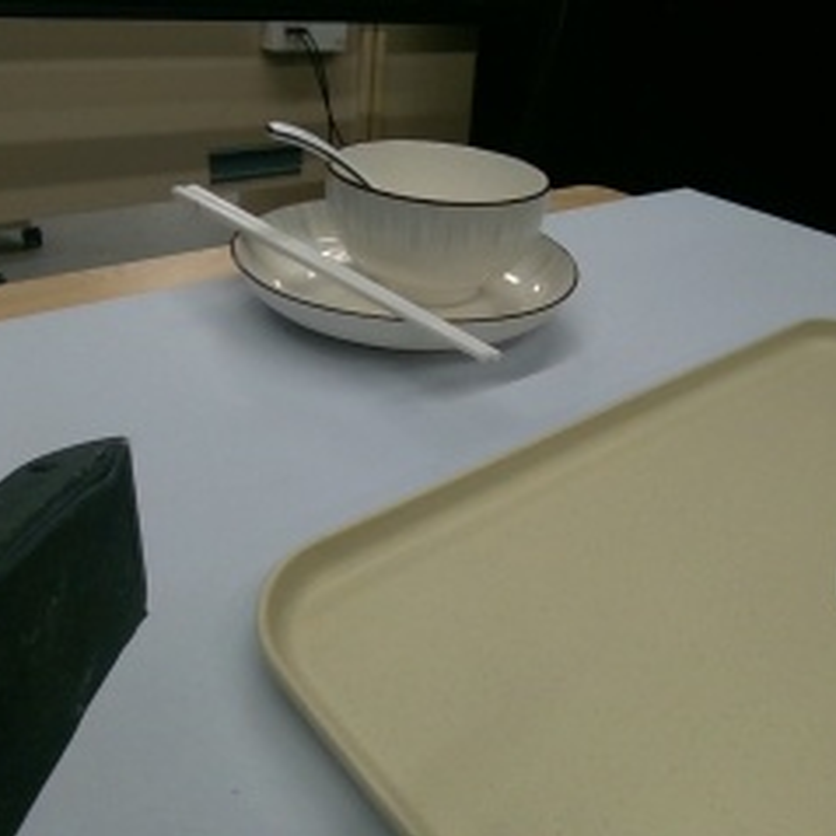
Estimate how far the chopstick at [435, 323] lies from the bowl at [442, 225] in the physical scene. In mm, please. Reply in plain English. Straight-line distance, the bowl at [442, 225] to the chopstick at [435, 323]: 55 millimeters.
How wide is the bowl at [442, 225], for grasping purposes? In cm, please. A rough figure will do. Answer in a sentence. The true width of the bowl at [442, 225] is 10 centimeters.
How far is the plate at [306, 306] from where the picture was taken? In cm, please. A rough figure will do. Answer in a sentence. The depth of the plate at [306, 306] is 33 centimeters.
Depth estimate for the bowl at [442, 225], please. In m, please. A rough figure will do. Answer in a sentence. From where the picture was taken, the bowl at [442, 225] is about 0.34 meters away.
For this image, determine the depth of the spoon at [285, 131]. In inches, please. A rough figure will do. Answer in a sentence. The depth of the spoon at [285, 131] is 14 inches.
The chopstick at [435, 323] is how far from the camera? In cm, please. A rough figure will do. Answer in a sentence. Looking through the camera, the chopstick at [435, 323] is about 31 centimeters away.
